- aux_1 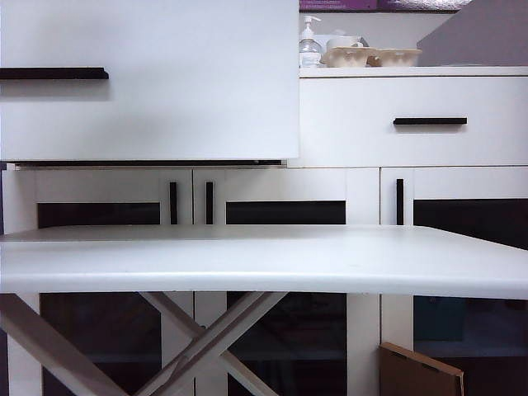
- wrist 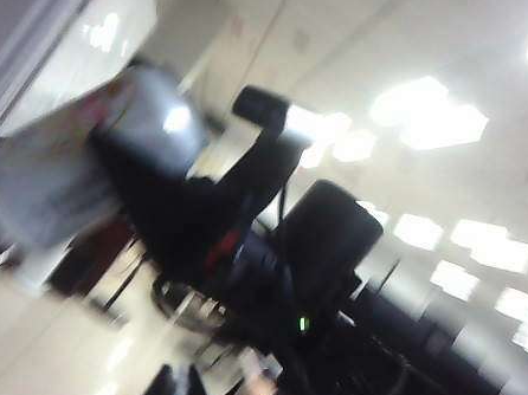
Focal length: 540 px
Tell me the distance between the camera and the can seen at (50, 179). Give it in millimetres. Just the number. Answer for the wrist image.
270
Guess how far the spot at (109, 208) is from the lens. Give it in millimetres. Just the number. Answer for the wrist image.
281
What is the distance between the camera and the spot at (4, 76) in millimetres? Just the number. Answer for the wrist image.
869
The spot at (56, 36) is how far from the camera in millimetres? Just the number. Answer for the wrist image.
898
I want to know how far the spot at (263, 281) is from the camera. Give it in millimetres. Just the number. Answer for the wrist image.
356
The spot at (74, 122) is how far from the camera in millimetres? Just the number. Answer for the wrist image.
277
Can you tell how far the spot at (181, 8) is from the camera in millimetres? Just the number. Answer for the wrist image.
4272
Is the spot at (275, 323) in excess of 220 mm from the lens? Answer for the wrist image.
yes
